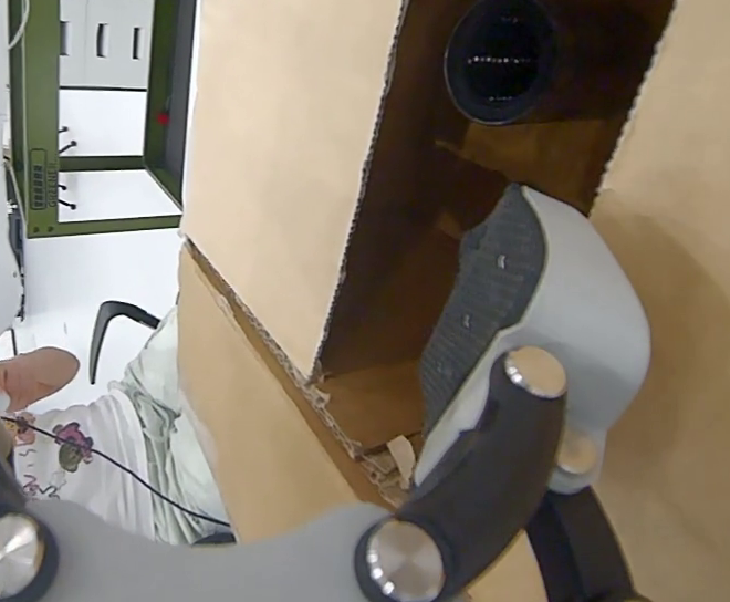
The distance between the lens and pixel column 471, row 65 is 21 cm.
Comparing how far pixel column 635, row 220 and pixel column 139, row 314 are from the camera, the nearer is pixel column 635, row 220.
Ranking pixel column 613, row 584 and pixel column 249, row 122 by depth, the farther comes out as pixel column 249, row 122.
